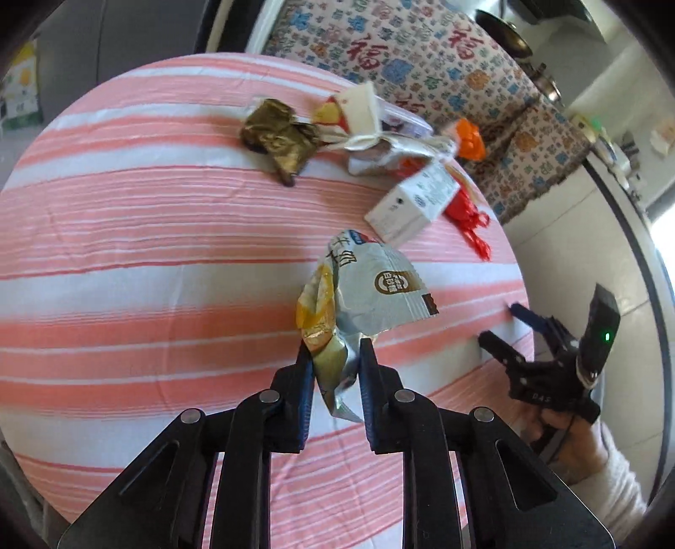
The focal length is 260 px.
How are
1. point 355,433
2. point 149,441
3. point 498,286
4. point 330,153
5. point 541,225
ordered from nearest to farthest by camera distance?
point 149,441
point 355,433
point 330,153
point 498,286
point 541,225

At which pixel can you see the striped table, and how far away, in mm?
(148, 262), 130 mm

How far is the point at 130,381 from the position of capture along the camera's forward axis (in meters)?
0.100

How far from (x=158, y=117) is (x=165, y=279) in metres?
0.182

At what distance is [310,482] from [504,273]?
1.211ft

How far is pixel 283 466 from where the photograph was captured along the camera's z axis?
11.7cm

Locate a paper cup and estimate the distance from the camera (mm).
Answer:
(359, 114), 193 mm

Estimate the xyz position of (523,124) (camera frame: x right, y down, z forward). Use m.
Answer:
(0.769, -0.638, 0.717)

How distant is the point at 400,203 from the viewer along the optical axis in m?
0.196

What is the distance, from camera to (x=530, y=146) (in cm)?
71.6

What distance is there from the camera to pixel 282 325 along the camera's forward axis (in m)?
0.156

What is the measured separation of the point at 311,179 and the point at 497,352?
233mm

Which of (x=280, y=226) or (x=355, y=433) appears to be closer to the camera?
(x=355, y=433)

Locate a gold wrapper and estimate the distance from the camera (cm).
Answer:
(279, 135), 18.9 cm

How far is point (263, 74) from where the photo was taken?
0.289m

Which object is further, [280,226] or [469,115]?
[469,115]

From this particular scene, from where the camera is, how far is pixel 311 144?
18.8cm

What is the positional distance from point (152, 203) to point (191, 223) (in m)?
0.036

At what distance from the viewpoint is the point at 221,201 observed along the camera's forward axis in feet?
0.565

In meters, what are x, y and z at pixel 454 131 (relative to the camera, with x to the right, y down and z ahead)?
(0.128, -0.160, 0.228)
